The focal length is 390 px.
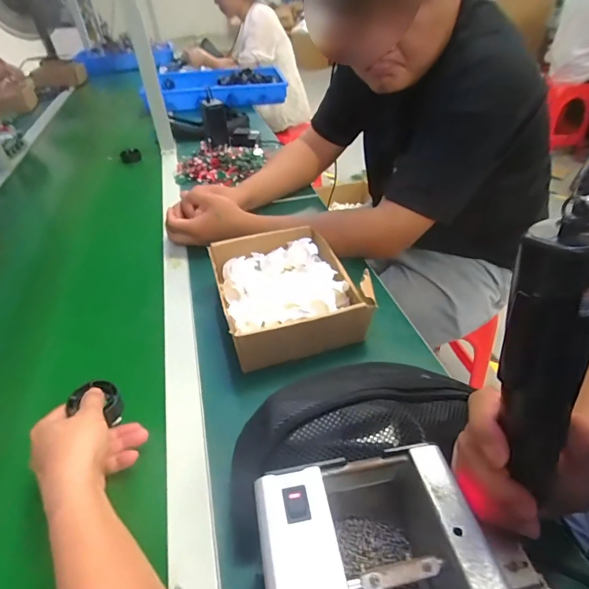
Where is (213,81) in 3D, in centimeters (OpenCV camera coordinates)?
(-33.9, -89.7, 165.4)

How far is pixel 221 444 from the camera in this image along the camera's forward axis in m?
0.41

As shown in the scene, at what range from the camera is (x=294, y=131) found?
6.444ft

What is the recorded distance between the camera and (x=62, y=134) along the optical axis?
163.9 cm

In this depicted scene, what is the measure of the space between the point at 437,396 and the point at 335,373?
0.12m

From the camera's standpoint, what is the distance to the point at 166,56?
7.188ft

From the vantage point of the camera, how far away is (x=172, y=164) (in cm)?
102.7

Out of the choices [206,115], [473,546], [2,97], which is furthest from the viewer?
[2,97]

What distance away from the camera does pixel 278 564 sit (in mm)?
210

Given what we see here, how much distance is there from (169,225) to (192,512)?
474mm

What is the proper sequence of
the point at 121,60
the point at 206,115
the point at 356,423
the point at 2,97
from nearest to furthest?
1. the point at 356,423
2. the point at 206,115
3. the point at 2,97
4. the point at 121,60

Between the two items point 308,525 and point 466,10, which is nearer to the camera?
point 308,525

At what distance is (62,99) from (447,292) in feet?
6.00

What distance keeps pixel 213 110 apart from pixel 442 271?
0.68 meters

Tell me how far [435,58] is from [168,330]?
0.58 meters

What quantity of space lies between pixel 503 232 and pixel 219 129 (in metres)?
0.74

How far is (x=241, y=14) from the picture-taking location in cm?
166.3

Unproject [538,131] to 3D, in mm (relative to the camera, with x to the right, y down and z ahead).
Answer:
(409, -273, 660)

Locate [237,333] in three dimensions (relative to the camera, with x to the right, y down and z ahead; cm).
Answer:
(-6.6, 4.5, 45.3)

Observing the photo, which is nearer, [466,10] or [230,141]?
[466,10]

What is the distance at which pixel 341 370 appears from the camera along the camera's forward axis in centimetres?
46.6

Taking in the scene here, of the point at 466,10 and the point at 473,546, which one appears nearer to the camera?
the point at 473,546

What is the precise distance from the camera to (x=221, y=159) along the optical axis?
3.046ft
